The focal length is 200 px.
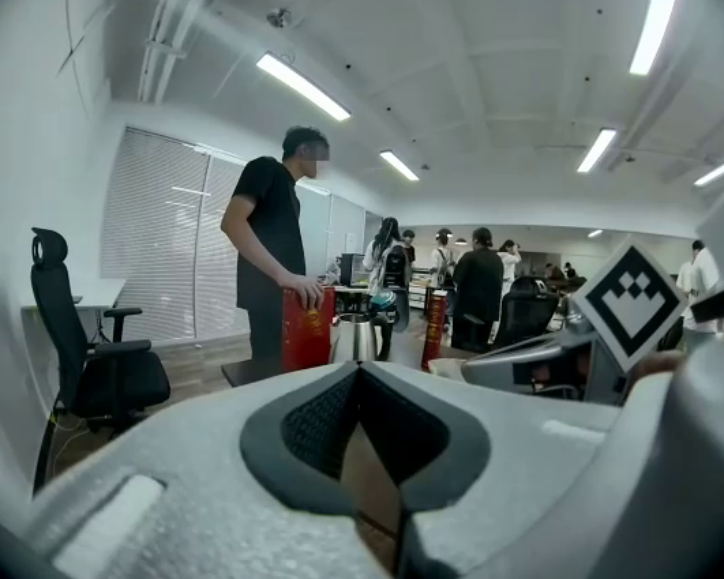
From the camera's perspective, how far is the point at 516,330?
127.4 cm

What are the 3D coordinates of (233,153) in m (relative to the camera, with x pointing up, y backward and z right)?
(1.745, -2.093, -1.703)

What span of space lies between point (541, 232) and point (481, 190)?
1.701 m

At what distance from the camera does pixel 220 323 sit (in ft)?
7.849

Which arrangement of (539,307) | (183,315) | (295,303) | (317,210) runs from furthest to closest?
(317,210), (183,315), (539,307), (295,303)

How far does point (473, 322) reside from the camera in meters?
1.568

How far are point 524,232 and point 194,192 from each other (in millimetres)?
6114

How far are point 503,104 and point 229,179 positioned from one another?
4.238m

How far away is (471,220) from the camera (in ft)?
14.178

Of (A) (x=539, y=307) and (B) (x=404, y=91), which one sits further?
(B) (x=404, y=91)

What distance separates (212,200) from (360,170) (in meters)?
3.294

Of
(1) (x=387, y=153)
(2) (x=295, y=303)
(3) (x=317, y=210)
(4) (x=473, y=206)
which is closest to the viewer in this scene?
(2) (x=295, y=303)

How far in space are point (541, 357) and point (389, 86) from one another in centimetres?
371.0

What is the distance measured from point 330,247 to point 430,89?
10.433 ft

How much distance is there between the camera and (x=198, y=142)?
1698mm

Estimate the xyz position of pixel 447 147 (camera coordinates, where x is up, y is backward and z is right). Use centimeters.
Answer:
(301.6, -363.4, 188.1)

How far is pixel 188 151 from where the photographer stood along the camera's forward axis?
64.74 inches

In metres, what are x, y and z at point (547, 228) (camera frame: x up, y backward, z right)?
(1.204, -3.454, 4.029)

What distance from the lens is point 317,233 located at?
3508 millimetres

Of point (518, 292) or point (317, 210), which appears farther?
point (317, 210)

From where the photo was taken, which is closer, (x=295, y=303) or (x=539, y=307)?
(x=295, y=303)

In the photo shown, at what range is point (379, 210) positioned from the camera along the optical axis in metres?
5.089

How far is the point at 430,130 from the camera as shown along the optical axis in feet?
10.342
